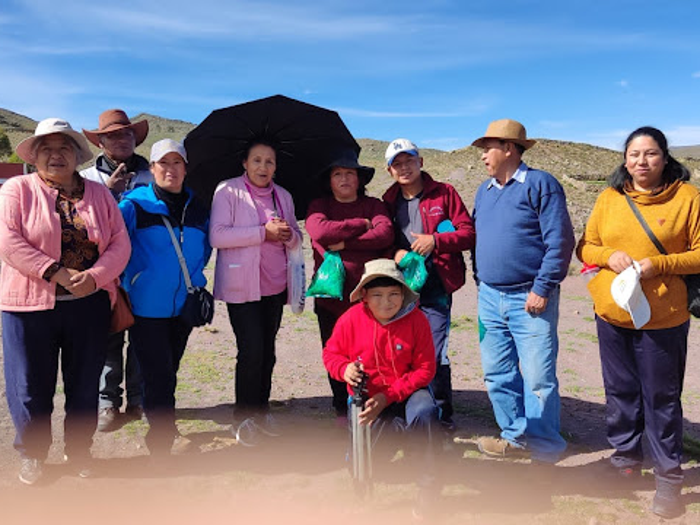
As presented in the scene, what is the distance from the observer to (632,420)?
3749mm

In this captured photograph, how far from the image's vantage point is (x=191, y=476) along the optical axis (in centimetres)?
388

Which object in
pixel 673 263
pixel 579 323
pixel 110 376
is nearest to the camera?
pixel 673 263

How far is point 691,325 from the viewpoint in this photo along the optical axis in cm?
922

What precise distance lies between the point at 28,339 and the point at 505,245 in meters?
2.92

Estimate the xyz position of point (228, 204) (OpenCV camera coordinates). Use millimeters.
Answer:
(-819, -388, 4084)

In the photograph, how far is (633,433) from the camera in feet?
12.4

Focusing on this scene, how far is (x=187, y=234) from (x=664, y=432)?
10.4 feet

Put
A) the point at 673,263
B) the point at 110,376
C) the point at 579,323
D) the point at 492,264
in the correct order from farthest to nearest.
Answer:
the point at 579,323 > the point at 110,376 > the point at 492,264 > the point at 673,263

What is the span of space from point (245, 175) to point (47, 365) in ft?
5.61

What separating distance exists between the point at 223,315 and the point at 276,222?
5.02 metres

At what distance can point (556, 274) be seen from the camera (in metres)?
3.69

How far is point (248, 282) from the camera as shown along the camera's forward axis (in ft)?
13.4

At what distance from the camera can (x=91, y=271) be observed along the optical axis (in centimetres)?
347

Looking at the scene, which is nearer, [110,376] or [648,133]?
[648,133]

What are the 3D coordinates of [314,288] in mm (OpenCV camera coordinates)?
(-244, 175, 4144)

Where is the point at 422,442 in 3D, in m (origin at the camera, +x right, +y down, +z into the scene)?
(0.40, 1.00, 3.33)

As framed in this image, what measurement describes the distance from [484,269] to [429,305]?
1.56 feet

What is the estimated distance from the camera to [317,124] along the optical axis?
435 centimetres

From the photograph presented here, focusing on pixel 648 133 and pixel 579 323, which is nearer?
pixel 648 133

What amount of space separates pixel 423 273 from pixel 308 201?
123cm

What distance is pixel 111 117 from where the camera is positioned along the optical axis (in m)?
4.53

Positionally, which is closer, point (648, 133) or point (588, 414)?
point (648, 133)
